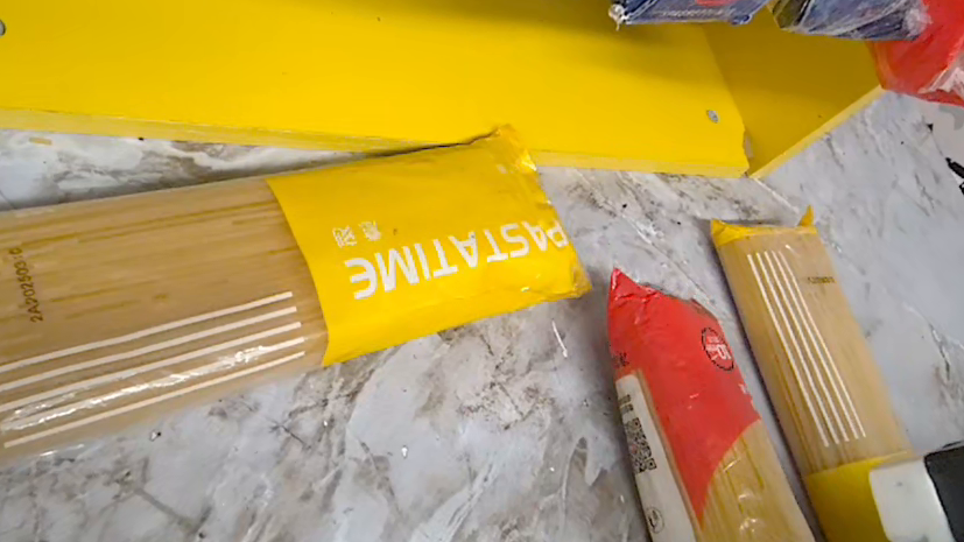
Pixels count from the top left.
To centre the lengthwise yellow bag near <43, 326> in the shot, which way should the camera pan, left or right?
left
After mirroring the image left-to-right, is the lengthwise yellow bag near <43, 326> on the right or left side?
right
